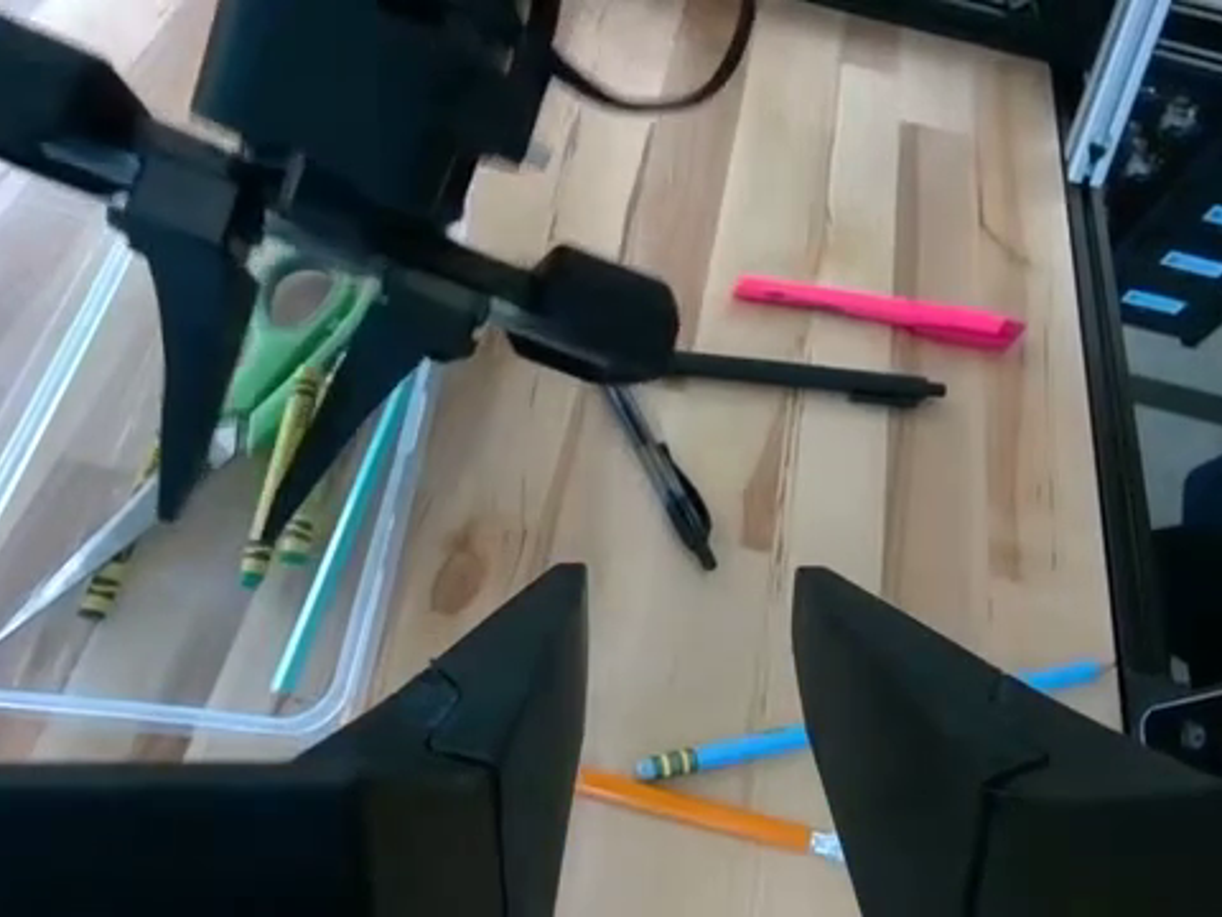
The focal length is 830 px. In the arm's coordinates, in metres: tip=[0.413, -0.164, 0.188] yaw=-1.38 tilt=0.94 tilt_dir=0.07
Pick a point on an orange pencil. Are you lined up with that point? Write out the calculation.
Orange pencil: at (607, 788)
Spot straight below the gripper: (568, 838)
Error right in the picture ~ 0.012 m
Error up in the picture ~ 0.014 m
Picture right, in the arm's axes = (cos(yaw), sin(yaw)) = (cos(-1.38), sin(-1.38)) = (0.190, -0.982)
Picture up, in the arm's axes = (-sin(yaw), cos(yaw)) = (0.982, 0.190)
Move = error right * picture right + error up * picture up = 0.012 * (0.190, -0.982) + 0.014 * (0.982, 0.190) = (0.016, -0.009) m
Target = tip + move = (0.413, -0.164) + (0.016, -0.009) = (0.429, -0.173) m
Length of the move = sqrt(0.016**2 + (-0.009)**2) = 0.018 m
Lined up (within 0.02 m)? 0.018 < 0.02, so yes
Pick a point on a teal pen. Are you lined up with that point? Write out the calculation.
Teal pen: at (726, 752)
Spot straight below the gripper: (568, 838)
Error right in the picture ~ 0.051 m
Error up in the picture ~ 0.027 m
Picture right, in the arm's axes = (cos(yaw), sin(yaw)) = (cos(-1.38), sin(-1.38)) = (0.190, -0.982)
Picture up, in the arm's axes = (-sin(yaw), cos(yaw)) = (0.982, 0.190)
Move = error right * picture right + error up * picture up = 0.051 * (0.190, -0.982) + 0.027 * (0.982, 0.190) = (0.036, -0.045) m
Target = tip + move = (0.413, -0.164) + (0.036, -0.045) = (0.449, -0.209) m
Length of the move = sqrt(0.036**2 + (-0.045)**2) = 0.058 m
Lined up (within 0.02 m)? 0.058 >= 0.02, so no
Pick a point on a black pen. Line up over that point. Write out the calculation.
Black pen: at (681, 497)
Spot straight below the gripper: (568, 838)
Error right in the picture ~ 0.037 m
Error up in the picture ~ 0.119 m
Picture right, in the arm's axes = (cos(yaw), sin(yaw)) = (cos(-1.38), sin(-1.38)) = (0.190, -0.982)
Picture up, in the arm's axes = (-sin(yaw), cos(yaw)) = (0.982, 0.190)
Move = error right * picture right + error up * picture up = 0.037 * (0.190, -0.982) + 0.119 * (0.982, 0.190) = (0.124, -0.014) m
Target = tip + move = (0.413, -0.164) + (0.124, -0.014) = (0.537, -0.178) m
Length of the move = sqrt(0.124**2 + (-0.014)**2) = 0.125 m
Already lined up (within 0.02 m)? 0.125 >= 0.02, so no
